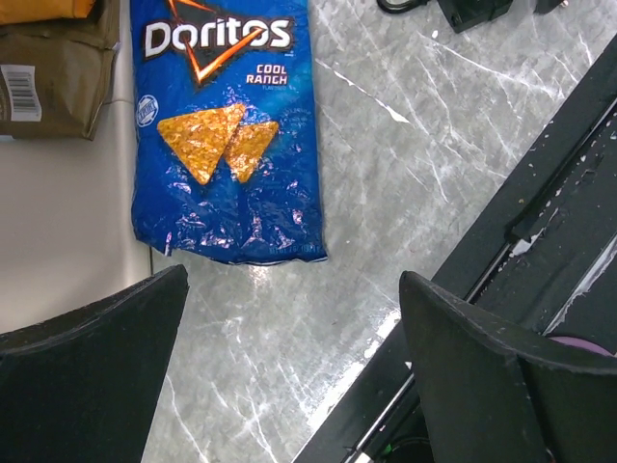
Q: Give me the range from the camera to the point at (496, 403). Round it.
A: 0.07 m
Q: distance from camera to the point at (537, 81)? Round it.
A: 0.34 m
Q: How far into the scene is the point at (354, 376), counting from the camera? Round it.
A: 0.34 m
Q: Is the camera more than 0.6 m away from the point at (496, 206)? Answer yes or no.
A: No
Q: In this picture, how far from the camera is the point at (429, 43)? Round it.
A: 0.36 m
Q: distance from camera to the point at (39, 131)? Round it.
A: 0.34 m
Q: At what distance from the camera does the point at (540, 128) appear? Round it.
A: 0.34 m
